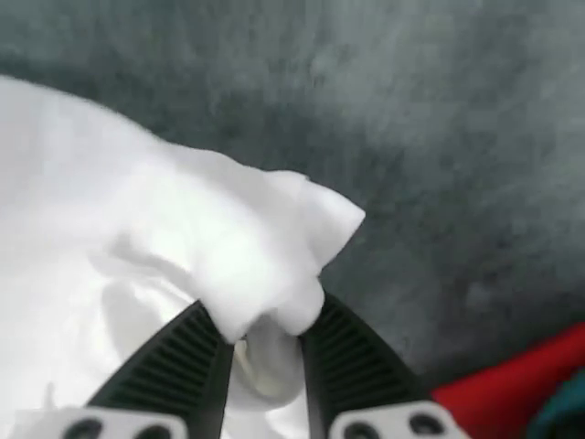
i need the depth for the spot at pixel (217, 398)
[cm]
I'd estimate 9.0 centimeters.

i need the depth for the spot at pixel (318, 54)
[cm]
I'd estimate 17.2 centimeters.

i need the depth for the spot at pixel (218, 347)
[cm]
I'd estimate 10.0 centimeters.

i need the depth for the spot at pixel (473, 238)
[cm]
I'd estimate 18.4 centimeters.

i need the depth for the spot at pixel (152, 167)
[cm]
I'd estimate 13.5 centimeters.

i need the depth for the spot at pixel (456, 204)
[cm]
I'd estimate 18.3 centimeters.

